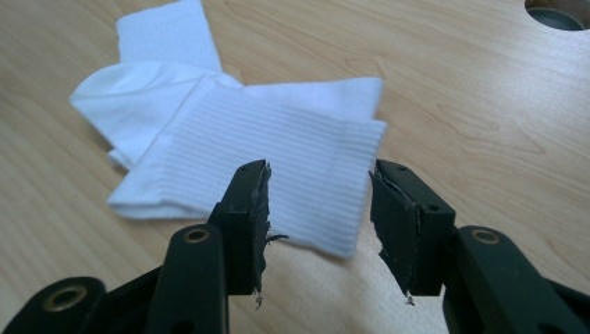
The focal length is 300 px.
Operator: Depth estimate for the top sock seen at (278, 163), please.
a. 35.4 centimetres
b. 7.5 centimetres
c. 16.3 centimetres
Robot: c. 16.3 centimetres
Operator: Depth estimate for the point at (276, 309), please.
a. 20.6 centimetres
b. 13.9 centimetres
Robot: b. 13.9 centimetres
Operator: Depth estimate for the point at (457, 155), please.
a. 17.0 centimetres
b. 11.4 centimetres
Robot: a. 17.0 centimetres
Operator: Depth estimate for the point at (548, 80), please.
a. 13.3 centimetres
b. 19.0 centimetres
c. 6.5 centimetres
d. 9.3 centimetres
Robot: b. 19.0 centimetres
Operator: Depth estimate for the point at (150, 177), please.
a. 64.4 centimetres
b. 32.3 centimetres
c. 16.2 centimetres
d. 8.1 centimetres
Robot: c. 16.2 centimetres
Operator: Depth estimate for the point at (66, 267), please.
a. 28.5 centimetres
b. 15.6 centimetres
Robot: b. 15.6 centimetres
